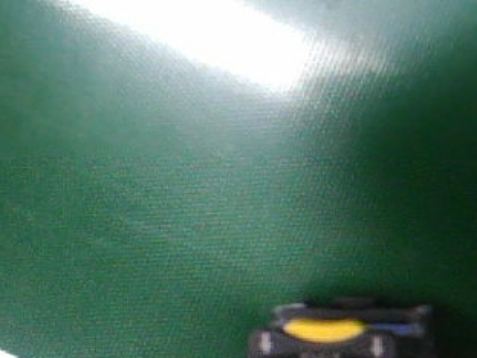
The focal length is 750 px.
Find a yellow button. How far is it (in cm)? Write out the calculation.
Position in the image: (314, 331)
Opposite edges: (285, 331), (363, 331)
Span in the image = 363 - 285 = 78 px
Real span ~ 1.3 cm
Depth = focal length * real span / span in the image = 750 * 1.3 / 78 = 12.5 cm
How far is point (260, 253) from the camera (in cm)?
15.9
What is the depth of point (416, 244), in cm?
15.3
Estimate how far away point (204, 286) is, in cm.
16.2
